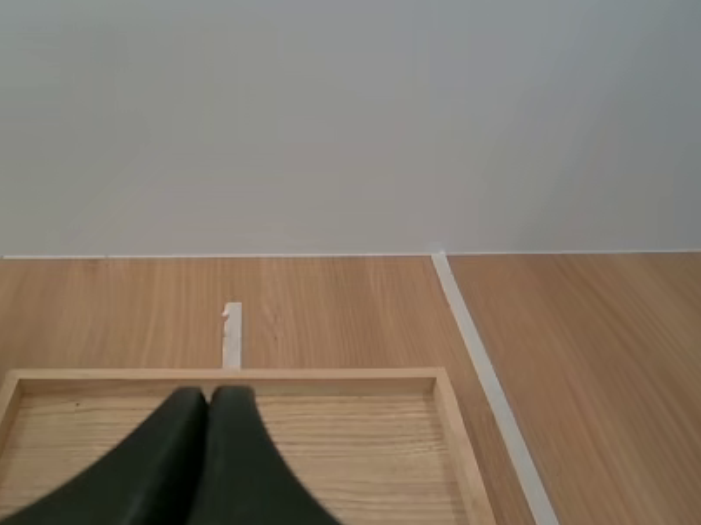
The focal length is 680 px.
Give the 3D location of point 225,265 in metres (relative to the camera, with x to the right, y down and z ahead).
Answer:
(-0.099, 0.002, 0.528)

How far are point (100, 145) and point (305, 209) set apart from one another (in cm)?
15.9

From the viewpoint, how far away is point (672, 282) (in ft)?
1.816

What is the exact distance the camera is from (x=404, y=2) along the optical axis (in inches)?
16.82

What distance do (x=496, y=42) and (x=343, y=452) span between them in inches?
11.10

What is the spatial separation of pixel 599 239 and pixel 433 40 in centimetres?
23.3

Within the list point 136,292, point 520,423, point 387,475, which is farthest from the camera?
point 136,292

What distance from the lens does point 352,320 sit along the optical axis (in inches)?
19.06

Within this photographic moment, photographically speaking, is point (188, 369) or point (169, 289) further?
point (169, 289)

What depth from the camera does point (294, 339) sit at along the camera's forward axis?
0.464 metres

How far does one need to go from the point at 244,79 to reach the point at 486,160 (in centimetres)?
19.1

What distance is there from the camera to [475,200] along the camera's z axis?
1.754ft

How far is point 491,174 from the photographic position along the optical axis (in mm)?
521

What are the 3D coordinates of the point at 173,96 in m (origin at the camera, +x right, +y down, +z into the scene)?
(-0.121, -0.113, 0.447)

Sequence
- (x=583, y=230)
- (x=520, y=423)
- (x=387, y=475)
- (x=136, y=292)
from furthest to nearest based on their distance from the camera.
(x=583, y=230) → (x=136, y=292) → (x=520, y=423) → (x=387, y=475)

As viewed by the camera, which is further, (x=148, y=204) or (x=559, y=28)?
(x=148, y=204)

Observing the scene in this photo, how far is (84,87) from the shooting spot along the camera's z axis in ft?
1.423

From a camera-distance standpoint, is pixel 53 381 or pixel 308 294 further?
pixel 308 294

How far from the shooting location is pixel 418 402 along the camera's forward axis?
41.2cm

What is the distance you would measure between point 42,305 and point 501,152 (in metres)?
0.355

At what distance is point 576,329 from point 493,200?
0.377 ft

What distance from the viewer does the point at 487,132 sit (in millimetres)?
497

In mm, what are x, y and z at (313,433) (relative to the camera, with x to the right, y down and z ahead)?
(-21, 97, 386)
